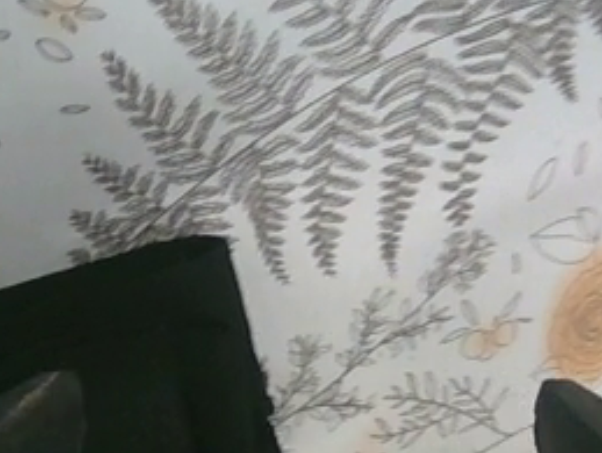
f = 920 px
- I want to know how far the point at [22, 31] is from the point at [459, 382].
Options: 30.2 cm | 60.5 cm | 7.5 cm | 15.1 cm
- 15.1 cm
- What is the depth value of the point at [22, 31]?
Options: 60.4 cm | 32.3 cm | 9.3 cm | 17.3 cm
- 17.3 cm
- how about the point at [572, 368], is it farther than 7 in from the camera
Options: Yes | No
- Yes
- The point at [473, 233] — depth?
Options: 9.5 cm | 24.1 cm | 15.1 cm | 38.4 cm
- 24.1 cm
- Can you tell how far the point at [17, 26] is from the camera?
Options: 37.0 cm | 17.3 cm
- 17.3 cm
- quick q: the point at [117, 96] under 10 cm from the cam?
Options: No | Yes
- No
